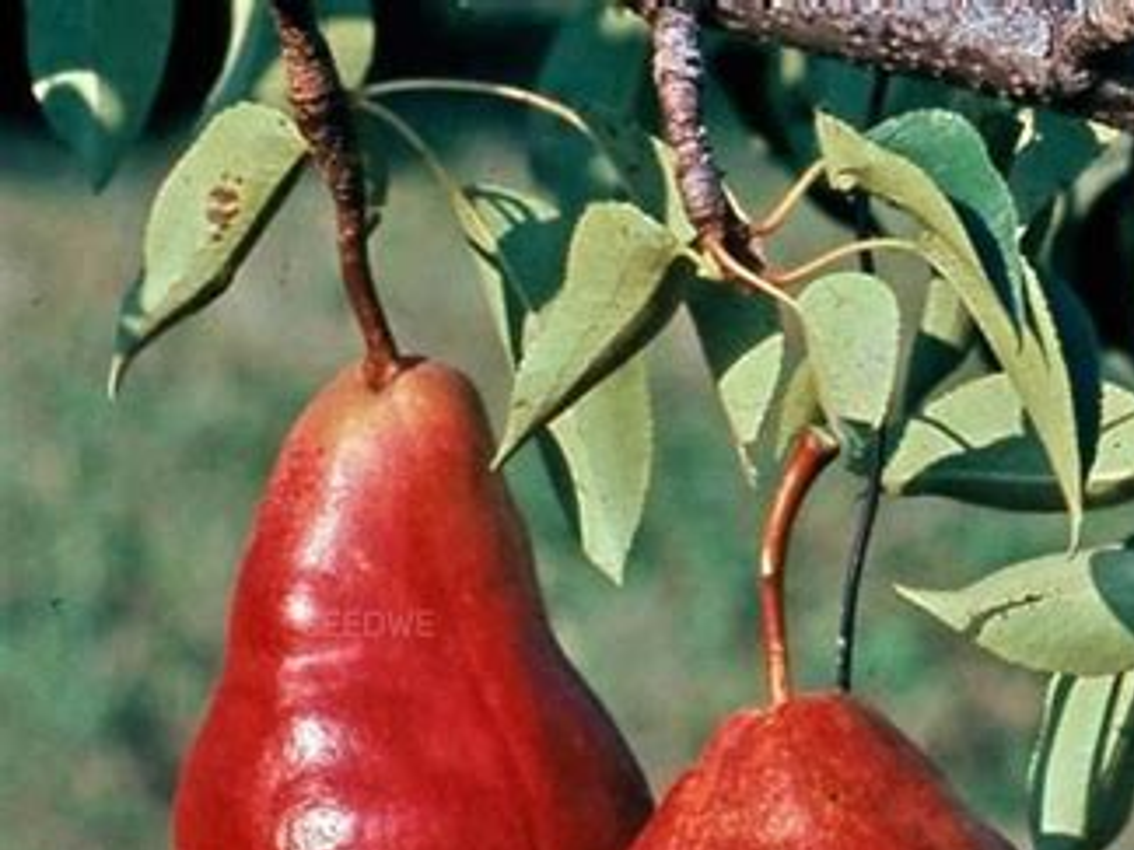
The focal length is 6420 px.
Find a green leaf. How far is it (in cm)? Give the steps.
Position in the image: (988, 299)
Edge pixels: (827, 117), (1083, 505)
Apparent span = sqrt((1083 - 827)^2 + (505 - 117)^2) = 465 px
Physical span: about 6.0 cm
Distance = focal length * physical span / apparent span = 6420 * 6.0 / 465 = 82.8 cm
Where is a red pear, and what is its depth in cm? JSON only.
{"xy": [393, 771], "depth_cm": 88.0}
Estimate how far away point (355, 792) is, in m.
0.88
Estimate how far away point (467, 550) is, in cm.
91.9
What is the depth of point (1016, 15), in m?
0.89
